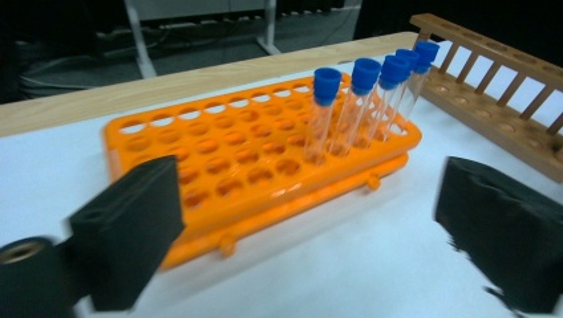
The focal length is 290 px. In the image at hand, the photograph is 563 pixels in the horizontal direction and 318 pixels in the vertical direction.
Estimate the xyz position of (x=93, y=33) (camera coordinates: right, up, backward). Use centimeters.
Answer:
(-86.0, 57.7, -130.7)

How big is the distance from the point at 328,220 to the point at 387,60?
0.423ft

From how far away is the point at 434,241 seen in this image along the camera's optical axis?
23.0cm

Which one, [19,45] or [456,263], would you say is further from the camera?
[19,45]

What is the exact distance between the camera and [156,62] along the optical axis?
1630 mm

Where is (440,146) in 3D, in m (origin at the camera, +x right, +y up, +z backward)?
(0.176, 0.015, -0.319)

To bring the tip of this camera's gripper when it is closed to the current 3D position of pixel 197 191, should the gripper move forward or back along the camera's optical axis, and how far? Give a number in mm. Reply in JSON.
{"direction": "forward", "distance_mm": 74}

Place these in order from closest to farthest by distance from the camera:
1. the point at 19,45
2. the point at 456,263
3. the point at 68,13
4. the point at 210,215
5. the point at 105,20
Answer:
the point at 210,215, the point at 456,263, the point at 68,13, the point at 19,45, the point at 105,20

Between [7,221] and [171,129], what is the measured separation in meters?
0.14

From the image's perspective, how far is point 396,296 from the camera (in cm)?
19.7

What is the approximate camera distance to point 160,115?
24.1 cm

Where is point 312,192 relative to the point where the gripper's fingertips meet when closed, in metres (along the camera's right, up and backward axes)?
(0.014, -0.018, -0.109)

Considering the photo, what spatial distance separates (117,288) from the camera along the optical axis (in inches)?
2.50

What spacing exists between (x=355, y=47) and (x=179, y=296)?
50.4cm

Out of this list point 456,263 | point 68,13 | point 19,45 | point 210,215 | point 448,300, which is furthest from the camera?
point 19,45

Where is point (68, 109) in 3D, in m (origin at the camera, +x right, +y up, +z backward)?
(-0.253, 0.060, -0.339)

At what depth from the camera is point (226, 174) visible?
0.652ft

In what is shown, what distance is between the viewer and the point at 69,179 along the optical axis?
0.24 meters

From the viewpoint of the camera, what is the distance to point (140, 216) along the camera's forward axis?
71 mm

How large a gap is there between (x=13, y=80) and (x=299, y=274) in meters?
1.72

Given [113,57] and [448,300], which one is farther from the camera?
[113,57]

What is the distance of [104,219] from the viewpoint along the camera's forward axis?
0.197ft

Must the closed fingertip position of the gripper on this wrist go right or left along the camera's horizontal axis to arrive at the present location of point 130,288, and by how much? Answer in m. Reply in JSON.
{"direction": "left", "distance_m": 0.045}

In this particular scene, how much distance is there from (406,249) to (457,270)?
0.04 meters

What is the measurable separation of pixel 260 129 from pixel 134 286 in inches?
7.18

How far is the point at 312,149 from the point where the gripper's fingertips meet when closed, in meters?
0.10

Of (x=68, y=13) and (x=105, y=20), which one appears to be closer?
(x=68, y=13)
